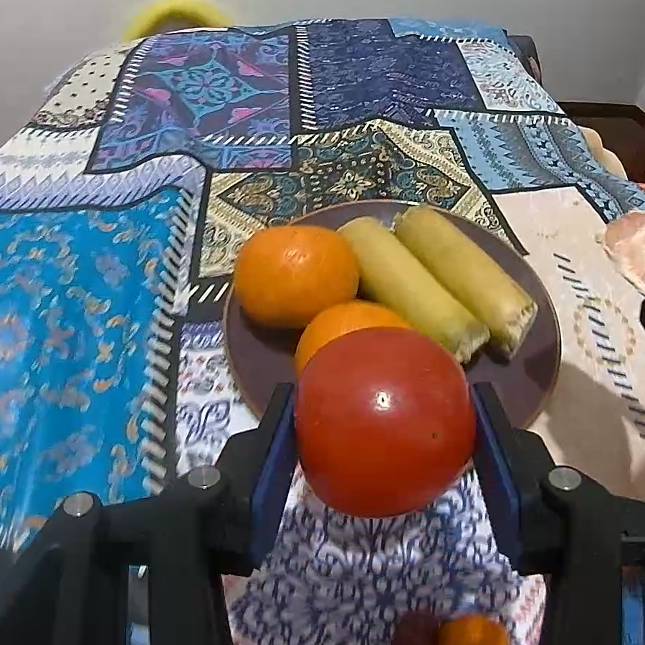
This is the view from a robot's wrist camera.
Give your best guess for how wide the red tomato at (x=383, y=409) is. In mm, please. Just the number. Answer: 42
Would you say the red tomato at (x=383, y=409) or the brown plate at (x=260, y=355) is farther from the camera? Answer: brown plate
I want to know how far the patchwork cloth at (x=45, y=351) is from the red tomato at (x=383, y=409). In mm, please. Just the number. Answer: 229
